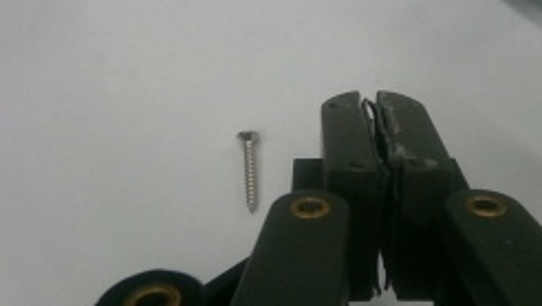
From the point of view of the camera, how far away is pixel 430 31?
147mm

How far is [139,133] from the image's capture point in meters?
0.17

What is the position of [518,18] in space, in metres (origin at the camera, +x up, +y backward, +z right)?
(0.042, -0.140, 0.077)

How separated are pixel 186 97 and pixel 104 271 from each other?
0.06m

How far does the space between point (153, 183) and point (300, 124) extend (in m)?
0.05

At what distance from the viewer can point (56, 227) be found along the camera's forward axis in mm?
162

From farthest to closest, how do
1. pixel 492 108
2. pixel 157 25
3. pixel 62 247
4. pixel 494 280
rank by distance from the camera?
pixel 157 25, pixel 62 247, pixel 492 108, pixel 494 280

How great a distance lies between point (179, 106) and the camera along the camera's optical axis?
16.5cm

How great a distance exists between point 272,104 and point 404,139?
0.07 metres

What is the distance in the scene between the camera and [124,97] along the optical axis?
0.17m

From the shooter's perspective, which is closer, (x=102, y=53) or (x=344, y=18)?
(x=344, y=18)

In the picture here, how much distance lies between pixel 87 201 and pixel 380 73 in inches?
4.01

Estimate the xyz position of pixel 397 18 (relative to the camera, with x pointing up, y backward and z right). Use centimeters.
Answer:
(4.4, -15.3, 4.2)

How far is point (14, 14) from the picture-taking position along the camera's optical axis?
0.21m

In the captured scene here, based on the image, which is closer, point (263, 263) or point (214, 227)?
point (263, 263)

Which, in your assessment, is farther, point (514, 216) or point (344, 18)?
point (344, 18)

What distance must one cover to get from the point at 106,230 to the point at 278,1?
0.10m

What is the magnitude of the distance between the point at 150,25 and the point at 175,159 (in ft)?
0.19

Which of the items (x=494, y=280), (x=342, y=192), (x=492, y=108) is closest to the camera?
(x=494, y=280)

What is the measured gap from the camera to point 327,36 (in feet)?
0.52

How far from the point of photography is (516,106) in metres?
0.13

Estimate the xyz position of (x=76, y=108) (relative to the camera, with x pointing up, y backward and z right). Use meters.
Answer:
(0.016, -0.179, -0.068)

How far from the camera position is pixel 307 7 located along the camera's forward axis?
0.17m
